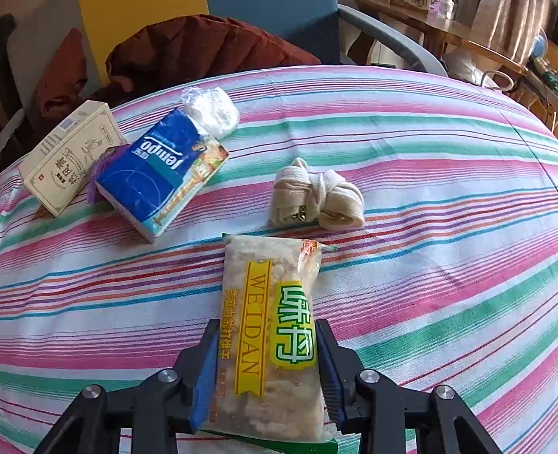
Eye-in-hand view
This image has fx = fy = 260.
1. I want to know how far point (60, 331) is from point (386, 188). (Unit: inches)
9.7 inches.
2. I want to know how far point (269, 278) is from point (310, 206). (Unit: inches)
2.0 inches.
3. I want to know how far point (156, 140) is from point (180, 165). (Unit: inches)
0.9 inches.
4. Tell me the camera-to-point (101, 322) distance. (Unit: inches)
4.9 inches.
